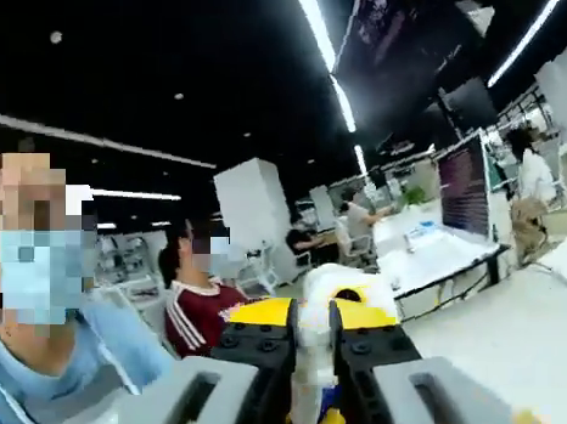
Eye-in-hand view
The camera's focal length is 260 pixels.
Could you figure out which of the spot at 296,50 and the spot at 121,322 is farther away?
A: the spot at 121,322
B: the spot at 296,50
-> B
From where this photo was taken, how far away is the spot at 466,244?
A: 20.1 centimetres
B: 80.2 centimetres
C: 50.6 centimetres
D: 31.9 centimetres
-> C
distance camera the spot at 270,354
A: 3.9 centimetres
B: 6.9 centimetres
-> B
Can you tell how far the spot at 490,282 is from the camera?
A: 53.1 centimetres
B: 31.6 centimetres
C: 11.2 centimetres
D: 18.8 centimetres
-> A
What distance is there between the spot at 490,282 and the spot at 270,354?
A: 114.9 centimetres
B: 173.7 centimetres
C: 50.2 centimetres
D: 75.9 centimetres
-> D
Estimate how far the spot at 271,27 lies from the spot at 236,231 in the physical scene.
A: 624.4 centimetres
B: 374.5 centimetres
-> B
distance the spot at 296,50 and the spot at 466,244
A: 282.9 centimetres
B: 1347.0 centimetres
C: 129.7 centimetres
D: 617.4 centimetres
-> A
